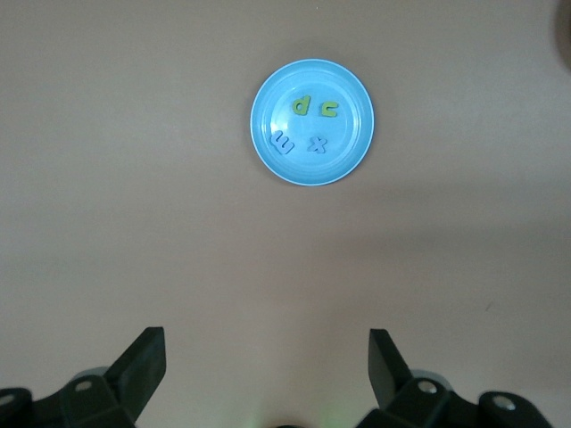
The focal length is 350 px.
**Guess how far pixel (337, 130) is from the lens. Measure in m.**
0.577

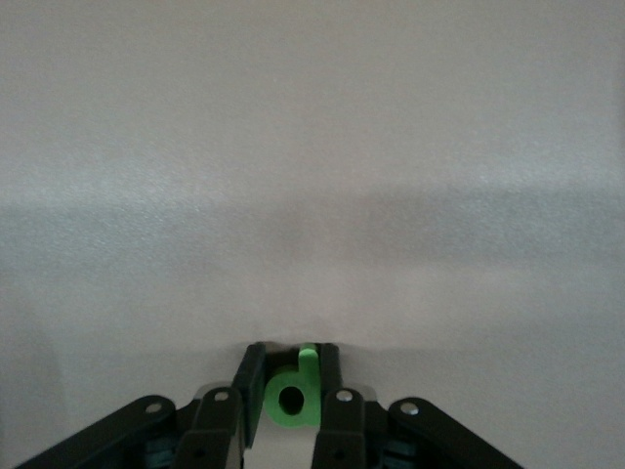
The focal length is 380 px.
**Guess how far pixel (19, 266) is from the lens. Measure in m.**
0.159

